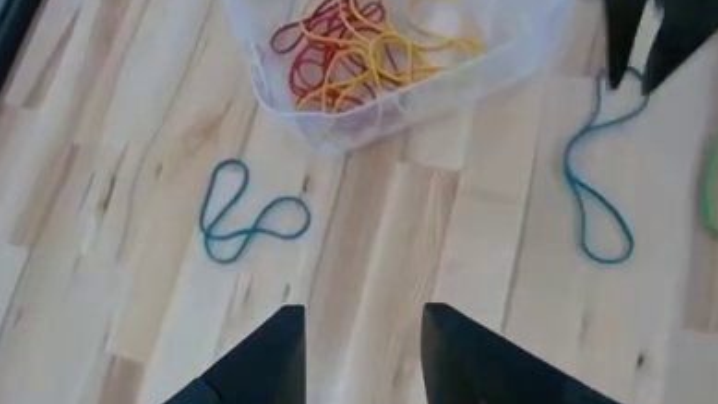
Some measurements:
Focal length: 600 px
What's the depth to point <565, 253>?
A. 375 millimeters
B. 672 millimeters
A
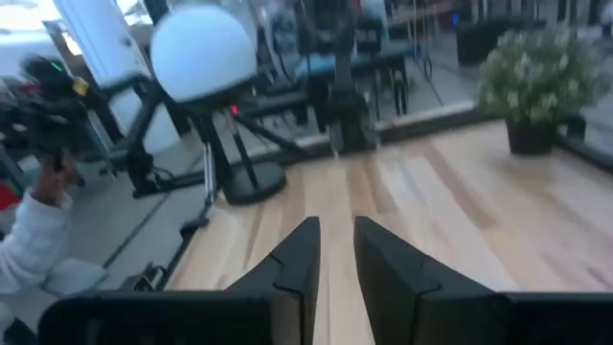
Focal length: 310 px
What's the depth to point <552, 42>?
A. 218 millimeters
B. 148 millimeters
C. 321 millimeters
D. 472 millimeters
D
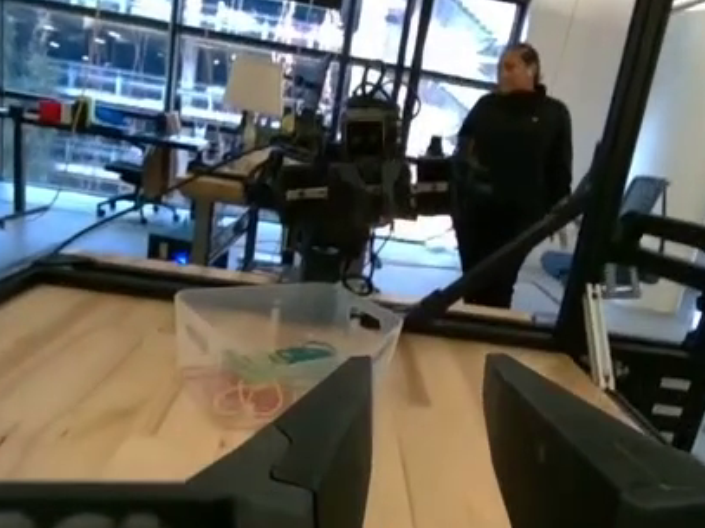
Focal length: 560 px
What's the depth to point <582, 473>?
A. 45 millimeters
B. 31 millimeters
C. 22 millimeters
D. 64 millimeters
D
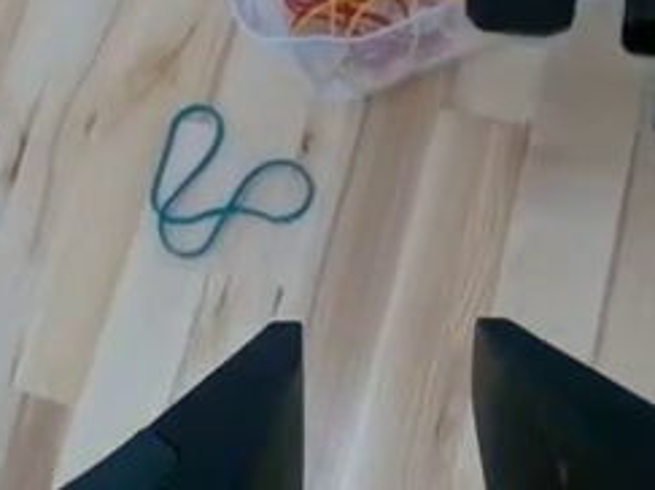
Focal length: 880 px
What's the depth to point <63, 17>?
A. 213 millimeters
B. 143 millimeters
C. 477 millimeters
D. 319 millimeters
C
